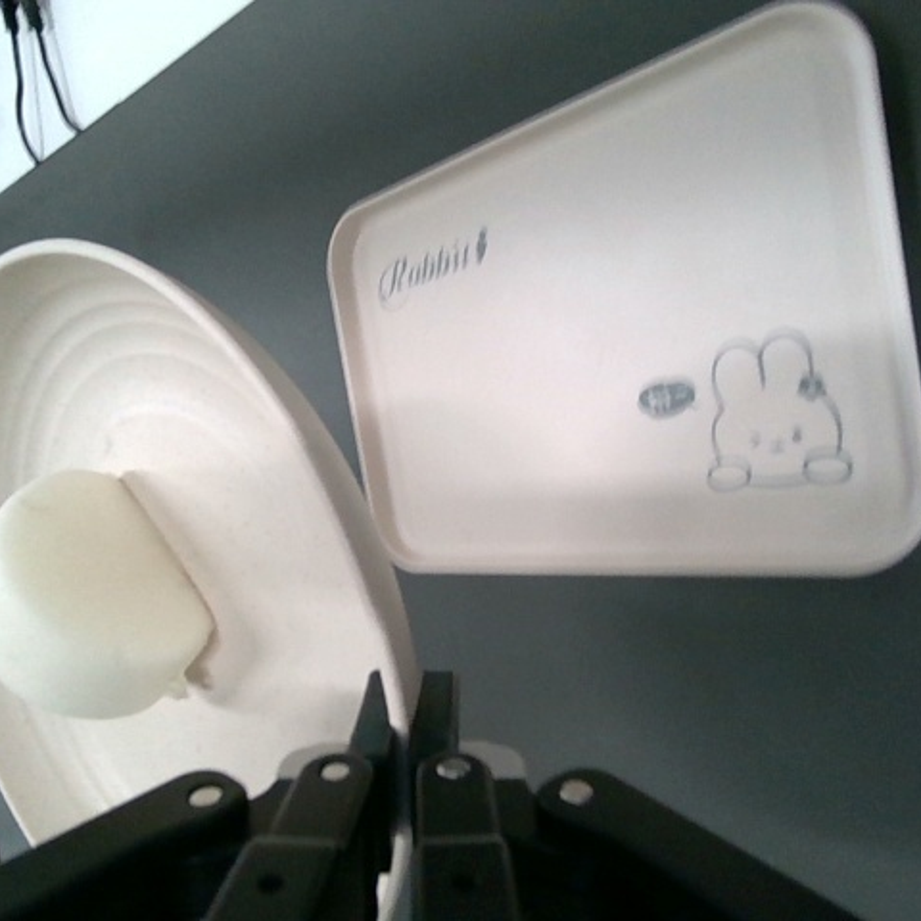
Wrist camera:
Input: The rabbit drawing width?
Options: 4.7 cm | 2.8 cm
Output: 4.7 cm
Input: Estimate depth: the rabbit drawing.
Options: 48.0 cm | 30.9 cm | 74.6 cm
Output: 30.9 cm
